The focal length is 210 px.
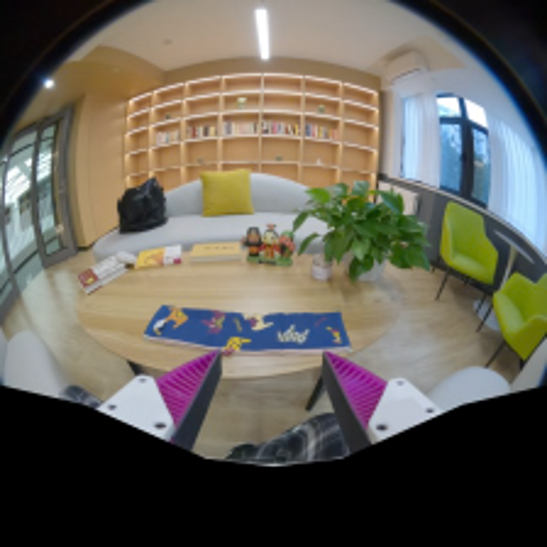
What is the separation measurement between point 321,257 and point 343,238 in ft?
0.529

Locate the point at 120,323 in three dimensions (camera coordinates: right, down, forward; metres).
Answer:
(-0.426, 0.141, 0.468)

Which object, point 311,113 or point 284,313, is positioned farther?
point 311,113

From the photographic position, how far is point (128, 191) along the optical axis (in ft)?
3.514

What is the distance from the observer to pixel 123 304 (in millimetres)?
539

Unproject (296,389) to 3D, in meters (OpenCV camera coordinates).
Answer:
(0.103, 0.529, 0.863)

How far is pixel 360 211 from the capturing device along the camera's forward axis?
22.90 inches

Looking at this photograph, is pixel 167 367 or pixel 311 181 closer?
pixel 167 367

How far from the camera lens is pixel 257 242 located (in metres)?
0.800

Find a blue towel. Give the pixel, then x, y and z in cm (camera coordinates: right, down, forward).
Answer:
[245,326], at (-7.0, 13.0, 51.0)

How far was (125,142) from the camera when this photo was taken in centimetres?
211.7

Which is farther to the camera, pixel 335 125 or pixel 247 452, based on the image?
pixel 335 125

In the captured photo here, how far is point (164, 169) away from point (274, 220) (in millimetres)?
2252

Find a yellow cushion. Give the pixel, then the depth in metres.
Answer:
(228, 191), 1.548 metres

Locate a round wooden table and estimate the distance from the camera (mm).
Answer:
(365,313), 574 mm

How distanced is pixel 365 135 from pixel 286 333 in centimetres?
339.3

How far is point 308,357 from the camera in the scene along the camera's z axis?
0.441 m

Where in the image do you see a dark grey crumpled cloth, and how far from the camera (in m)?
(299, 443), 0.286 m

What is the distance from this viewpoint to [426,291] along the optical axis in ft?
5.074

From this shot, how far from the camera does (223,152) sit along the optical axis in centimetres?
266.1

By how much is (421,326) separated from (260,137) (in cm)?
284.5

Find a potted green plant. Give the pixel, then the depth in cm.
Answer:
(367, 228), 53.1 cm
